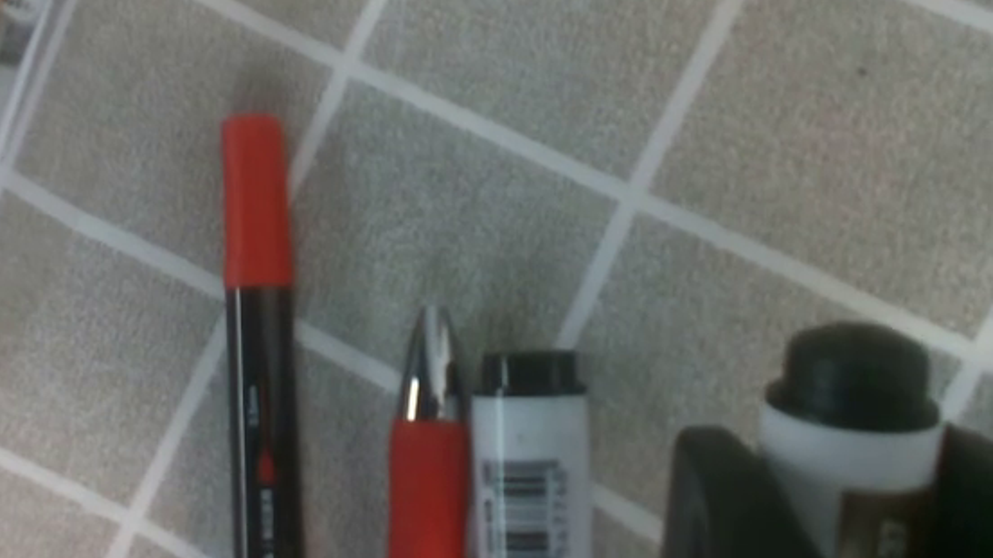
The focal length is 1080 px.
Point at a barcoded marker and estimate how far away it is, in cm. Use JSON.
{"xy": [533, 555], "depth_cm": 14.2}
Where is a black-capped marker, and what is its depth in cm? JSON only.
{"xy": [848, 409], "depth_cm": 10.2}
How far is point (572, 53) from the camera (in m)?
0.158
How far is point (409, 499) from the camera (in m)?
0.154
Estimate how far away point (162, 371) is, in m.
0.174
